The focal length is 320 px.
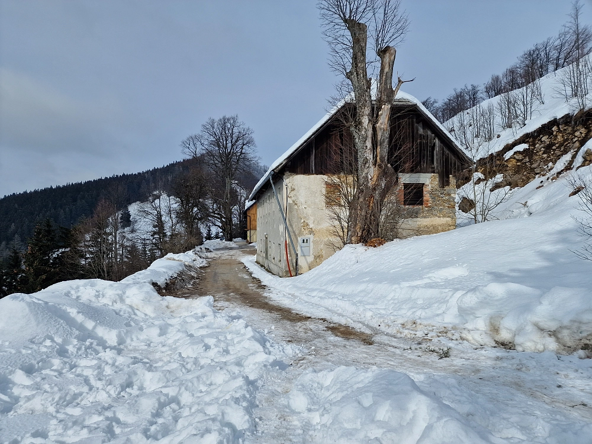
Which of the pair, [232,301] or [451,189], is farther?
[451,189]

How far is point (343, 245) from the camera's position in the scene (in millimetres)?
13305

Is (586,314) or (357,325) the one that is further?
(357,325)

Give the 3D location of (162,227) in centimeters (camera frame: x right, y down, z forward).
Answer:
(-1496, 56, 3622)

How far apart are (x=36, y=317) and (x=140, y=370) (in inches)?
77.4

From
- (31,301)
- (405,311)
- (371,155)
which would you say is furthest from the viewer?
(371,155)

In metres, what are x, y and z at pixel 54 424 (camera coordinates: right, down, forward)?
(-2.05, 1.72, 2.74)

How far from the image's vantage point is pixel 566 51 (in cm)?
4631

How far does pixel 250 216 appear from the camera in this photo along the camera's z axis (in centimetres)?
4834

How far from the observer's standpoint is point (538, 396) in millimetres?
2889

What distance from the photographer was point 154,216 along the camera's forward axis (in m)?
37.3

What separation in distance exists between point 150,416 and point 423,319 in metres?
4.30

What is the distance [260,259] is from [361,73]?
1363 cm

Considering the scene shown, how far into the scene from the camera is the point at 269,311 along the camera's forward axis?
7.45 m

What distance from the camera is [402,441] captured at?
2.21 metres

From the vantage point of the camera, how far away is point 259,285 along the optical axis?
12.3 metres

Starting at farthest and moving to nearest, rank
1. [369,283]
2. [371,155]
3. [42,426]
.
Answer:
[371,155] > [369,283] > [42,426]

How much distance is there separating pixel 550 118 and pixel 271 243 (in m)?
21.6

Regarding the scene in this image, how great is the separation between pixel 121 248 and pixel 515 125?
44382 millimetres

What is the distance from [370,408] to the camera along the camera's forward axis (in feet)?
8.44

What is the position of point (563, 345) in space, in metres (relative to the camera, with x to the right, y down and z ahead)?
(3.11, 1.43, 3.75)

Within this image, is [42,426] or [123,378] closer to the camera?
[42,426]

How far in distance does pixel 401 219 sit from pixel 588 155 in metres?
10.6
